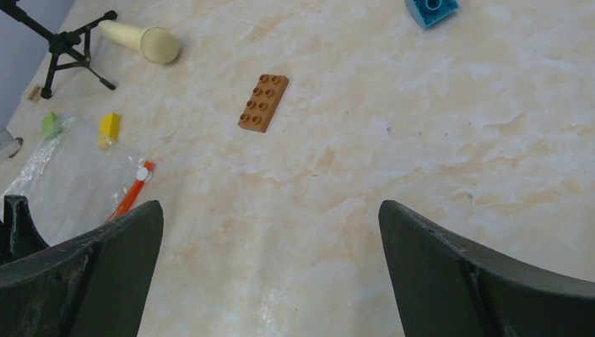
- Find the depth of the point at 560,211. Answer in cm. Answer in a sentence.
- The depth is 23.6 cm.
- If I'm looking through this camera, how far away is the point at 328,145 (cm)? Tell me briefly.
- 33.1 cm from the camera.
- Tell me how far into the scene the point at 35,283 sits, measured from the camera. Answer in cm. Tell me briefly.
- 6.8 cm or so.
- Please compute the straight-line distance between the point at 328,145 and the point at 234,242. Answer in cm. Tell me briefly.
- 12.3 cm or so.
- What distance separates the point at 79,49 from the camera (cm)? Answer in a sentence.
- I'd say 65.6 cm.
